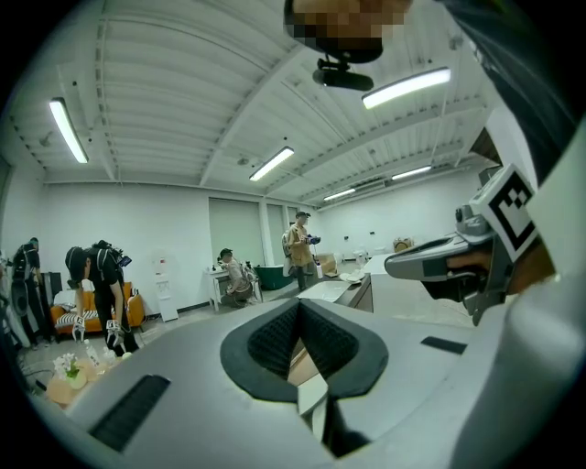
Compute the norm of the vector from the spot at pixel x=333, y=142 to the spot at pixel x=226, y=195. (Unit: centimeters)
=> 277.5 cm.
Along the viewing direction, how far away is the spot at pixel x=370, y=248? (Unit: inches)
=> 185.0 in.
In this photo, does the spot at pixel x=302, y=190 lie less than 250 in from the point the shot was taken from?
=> Yes.
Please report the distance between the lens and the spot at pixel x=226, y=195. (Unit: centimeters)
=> 326.8 cm.
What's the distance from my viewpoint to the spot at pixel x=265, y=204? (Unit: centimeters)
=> 413.8 cm.
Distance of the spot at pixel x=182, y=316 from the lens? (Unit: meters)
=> 1.886 m.
